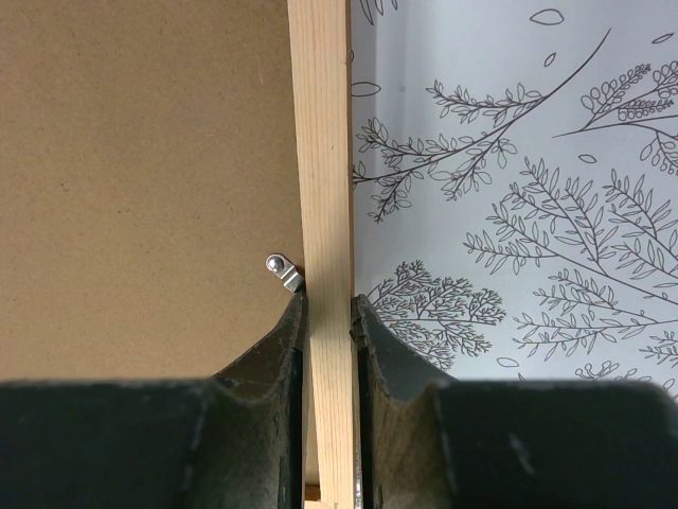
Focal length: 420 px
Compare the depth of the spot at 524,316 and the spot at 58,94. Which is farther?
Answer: spot at 524,316
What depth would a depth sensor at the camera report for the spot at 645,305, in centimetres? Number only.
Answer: 15.3
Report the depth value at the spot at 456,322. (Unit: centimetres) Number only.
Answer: 16.3
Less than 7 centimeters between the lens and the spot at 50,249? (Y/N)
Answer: N.
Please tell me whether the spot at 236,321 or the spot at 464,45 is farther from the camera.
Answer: spot at 236,321
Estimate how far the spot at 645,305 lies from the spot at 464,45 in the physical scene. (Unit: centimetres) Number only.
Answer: 11.6
